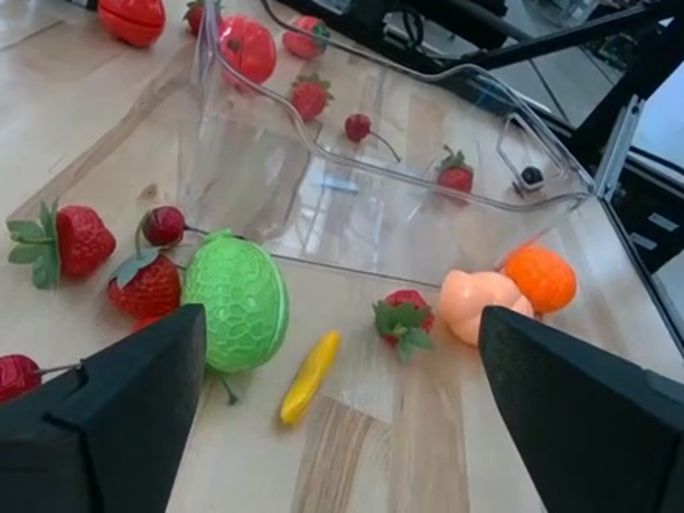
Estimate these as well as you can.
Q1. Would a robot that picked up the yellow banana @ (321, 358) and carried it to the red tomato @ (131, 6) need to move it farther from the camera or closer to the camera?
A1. farther

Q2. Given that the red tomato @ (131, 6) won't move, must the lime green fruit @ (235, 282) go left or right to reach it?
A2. left

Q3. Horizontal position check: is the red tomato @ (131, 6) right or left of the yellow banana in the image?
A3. left

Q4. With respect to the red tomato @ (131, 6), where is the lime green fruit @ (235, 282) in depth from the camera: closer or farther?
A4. closer

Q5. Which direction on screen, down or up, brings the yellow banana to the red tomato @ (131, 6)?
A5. up

